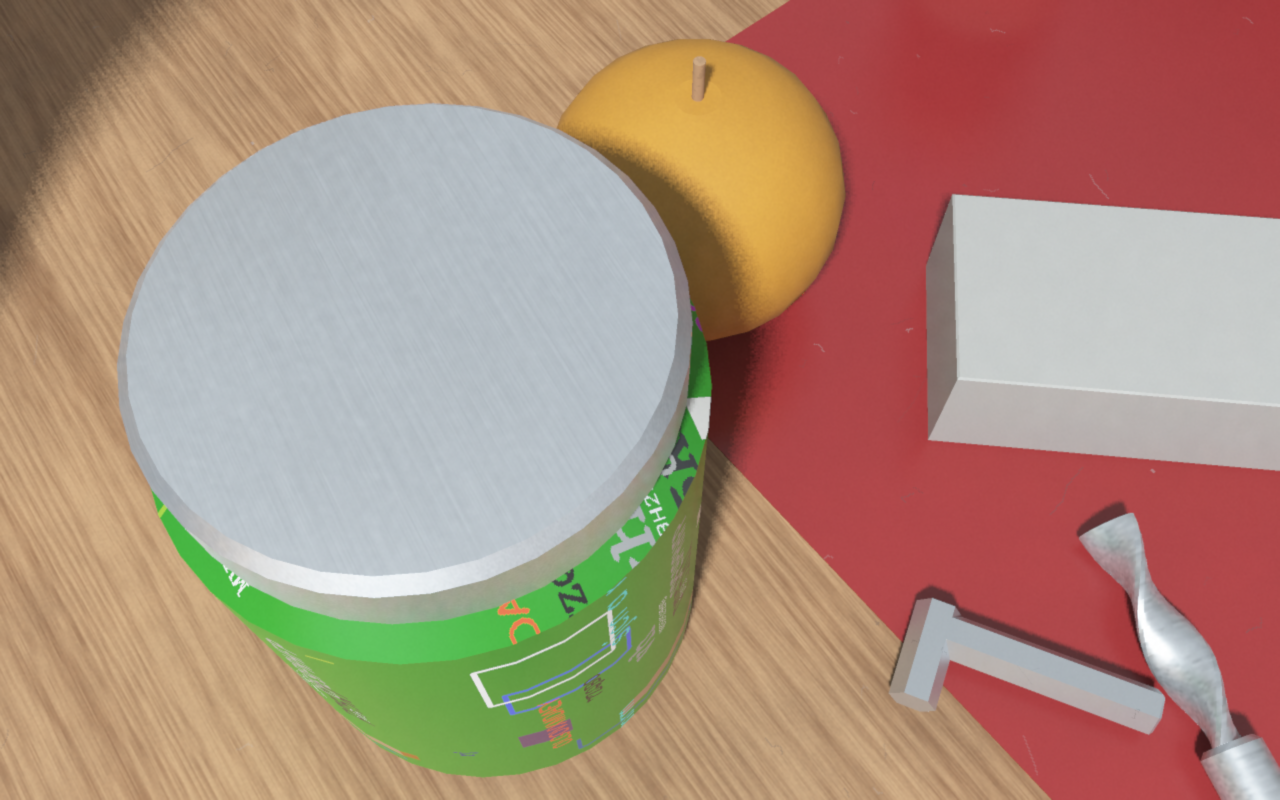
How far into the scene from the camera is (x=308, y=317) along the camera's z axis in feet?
0.517

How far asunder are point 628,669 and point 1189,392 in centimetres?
13.2

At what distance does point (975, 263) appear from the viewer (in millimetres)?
258

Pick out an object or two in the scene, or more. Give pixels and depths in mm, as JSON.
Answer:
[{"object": "hex key", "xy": [1014, 665], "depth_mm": 238}]

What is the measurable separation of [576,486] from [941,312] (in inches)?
5.83

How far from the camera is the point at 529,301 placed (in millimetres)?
158

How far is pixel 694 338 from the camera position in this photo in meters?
0.176

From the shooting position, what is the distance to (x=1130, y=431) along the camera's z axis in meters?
0.257

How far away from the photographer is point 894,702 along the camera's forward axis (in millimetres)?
244

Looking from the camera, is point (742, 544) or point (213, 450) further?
point (742, 544)

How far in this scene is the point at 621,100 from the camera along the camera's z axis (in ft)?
0.792

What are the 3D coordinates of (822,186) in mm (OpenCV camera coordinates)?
(38, -45, 245)

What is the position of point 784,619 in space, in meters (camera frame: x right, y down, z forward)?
(0.031, 0.048, 0.252)

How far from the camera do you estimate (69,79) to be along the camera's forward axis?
326mm

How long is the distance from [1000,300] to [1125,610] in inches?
2.85

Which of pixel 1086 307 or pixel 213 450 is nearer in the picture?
pixel 213 450

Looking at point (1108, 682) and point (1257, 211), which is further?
point (1257, 211)

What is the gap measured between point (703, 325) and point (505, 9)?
139 mm
